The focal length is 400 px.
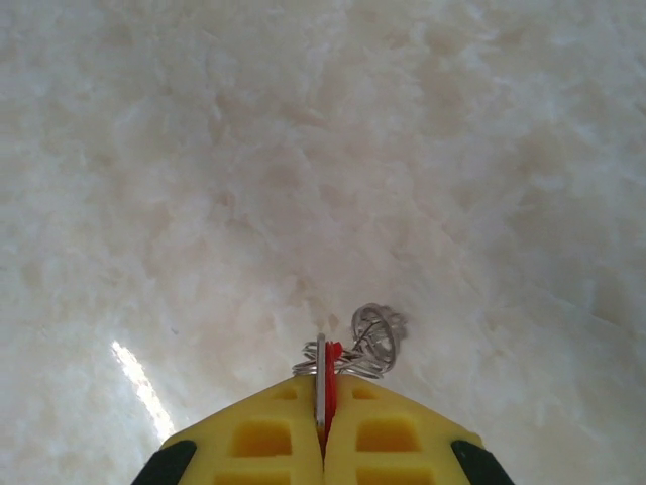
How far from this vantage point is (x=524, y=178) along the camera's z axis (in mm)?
317

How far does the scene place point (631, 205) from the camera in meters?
0.307

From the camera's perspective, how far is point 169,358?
0.974 feet

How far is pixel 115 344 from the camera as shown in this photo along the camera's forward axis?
0.301 m

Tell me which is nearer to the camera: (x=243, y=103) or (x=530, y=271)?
(x=530, y=271)

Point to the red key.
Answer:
(331, 367)

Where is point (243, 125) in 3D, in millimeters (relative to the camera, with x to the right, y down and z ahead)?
(-69, -104, 343)

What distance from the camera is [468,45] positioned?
35.1cm

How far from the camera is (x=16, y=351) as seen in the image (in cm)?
30.4

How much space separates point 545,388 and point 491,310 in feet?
0.210

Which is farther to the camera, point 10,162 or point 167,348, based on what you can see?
point 10,162

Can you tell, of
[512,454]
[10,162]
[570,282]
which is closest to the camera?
[512,454]

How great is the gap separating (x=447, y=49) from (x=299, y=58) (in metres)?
0.133

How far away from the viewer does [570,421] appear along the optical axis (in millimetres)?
272

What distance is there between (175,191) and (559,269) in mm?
311

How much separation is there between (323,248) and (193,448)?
25.1 centimetres

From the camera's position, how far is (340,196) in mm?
322

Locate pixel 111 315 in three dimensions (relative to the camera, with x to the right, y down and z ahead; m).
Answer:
(-0.165, 0.054, 0.307)
